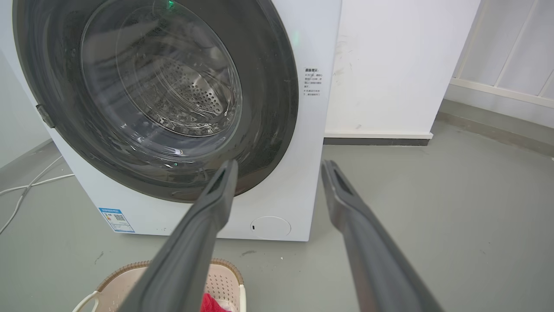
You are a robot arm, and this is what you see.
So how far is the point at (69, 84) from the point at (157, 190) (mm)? 263 mm.
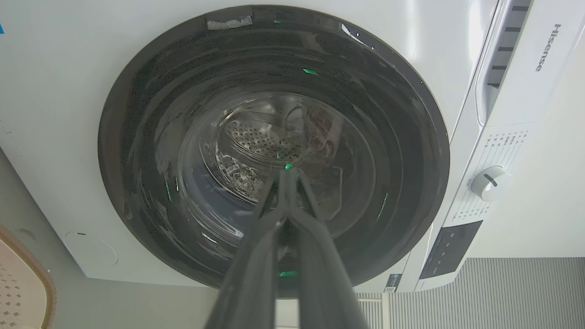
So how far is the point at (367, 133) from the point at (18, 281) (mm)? 546 mm.
